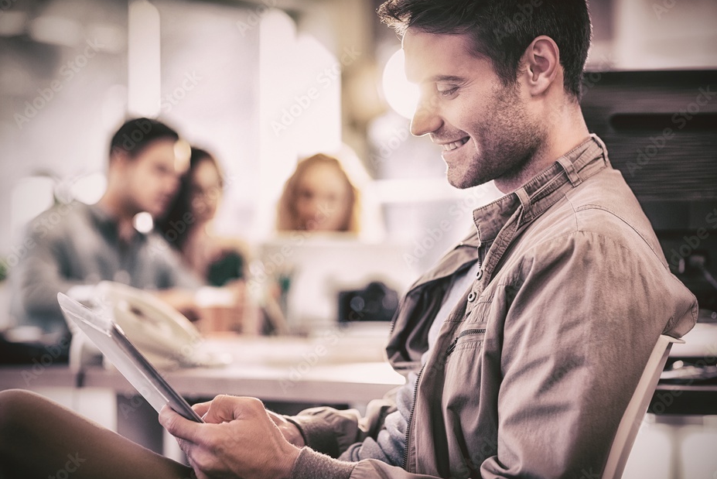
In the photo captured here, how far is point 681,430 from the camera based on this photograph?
1450 millimetres

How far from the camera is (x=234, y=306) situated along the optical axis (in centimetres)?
311

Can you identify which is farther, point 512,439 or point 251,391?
point 251,391

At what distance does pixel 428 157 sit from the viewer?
5.59 m

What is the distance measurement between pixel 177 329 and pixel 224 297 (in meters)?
1.34

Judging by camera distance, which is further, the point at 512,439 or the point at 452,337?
the point at 452,337

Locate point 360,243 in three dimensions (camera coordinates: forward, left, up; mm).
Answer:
(2672, -6, -15)

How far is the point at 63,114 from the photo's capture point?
480 cm

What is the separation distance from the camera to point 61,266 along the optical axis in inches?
113

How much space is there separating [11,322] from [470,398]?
2.65 m

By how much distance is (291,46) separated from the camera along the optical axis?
588 centimetres

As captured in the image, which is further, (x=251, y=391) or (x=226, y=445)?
(x=251, y=391)

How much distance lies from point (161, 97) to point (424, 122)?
4.41m

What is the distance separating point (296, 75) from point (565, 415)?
5380 millimetres

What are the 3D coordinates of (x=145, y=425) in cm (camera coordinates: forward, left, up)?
(212, 66, -58)

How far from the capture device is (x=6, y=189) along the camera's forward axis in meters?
4.57

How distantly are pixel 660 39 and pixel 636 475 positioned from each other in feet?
10.4

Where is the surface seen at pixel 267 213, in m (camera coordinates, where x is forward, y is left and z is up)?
(5.65, 0.75, 0.21)

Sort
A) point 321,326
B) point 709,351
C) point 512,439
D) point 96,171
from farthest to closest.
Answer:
1. point 96,171
2. point 321,326
3. point 709,351
4. point 512,439

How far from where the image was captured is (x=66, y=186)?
4760 millimetres

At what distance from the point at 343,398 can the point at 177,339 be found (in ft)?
1.77

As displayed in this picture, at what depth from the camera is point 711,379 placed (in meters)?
1.38

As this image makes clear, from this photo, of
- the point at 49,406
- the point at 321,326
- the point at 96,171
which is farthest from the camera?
the point at 96,171
